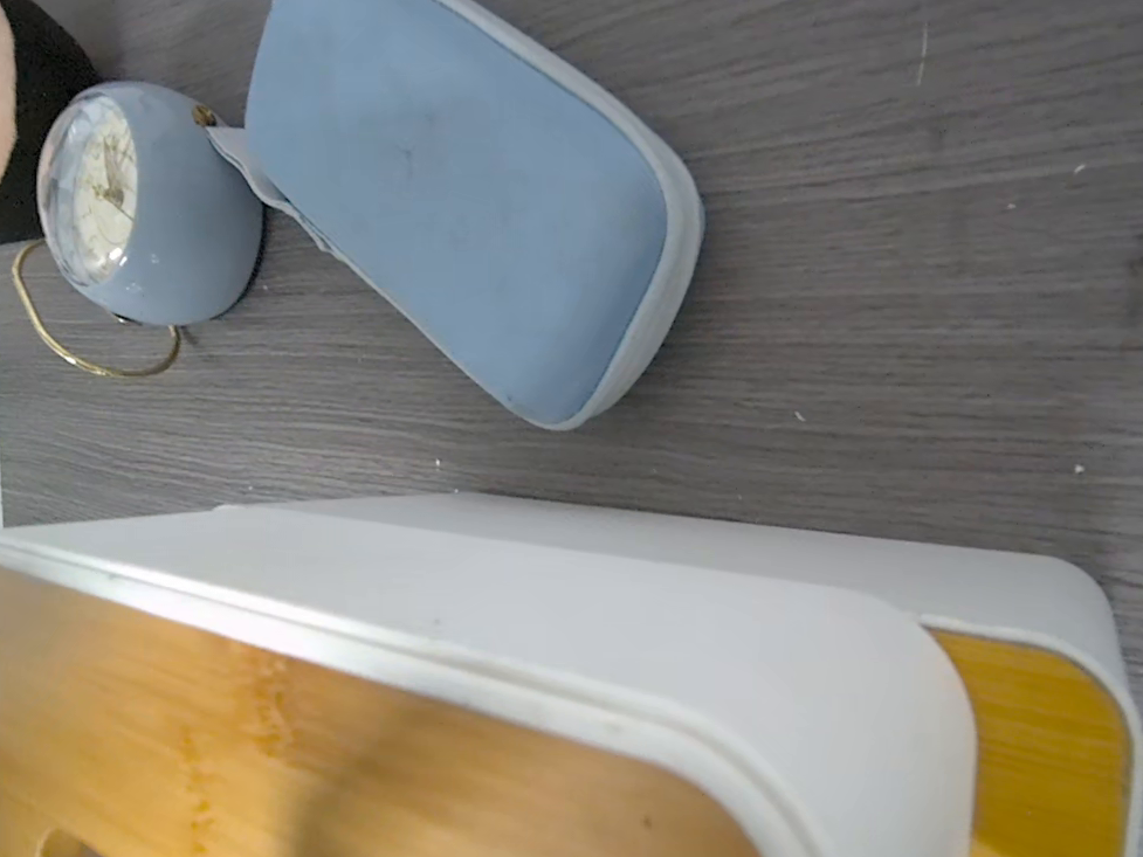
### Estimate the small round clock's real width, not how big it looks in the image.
81 millimeters

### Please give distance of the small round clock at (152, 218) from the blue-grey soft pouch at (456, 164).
147 millimeters

